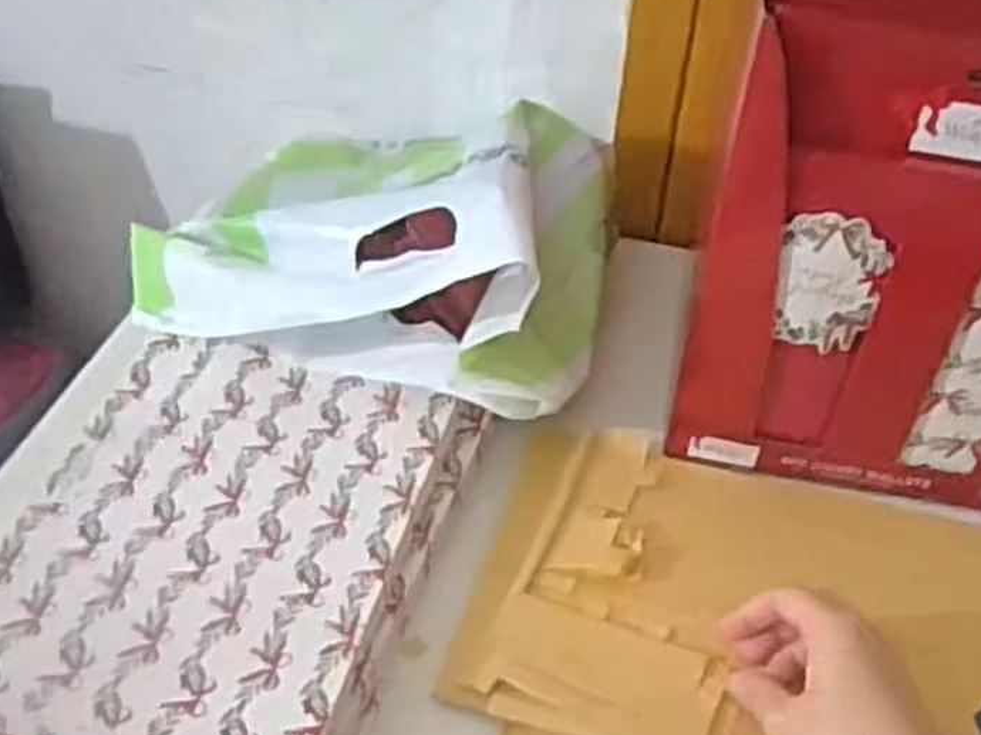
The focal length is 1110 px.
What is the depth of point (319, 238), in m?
0.577
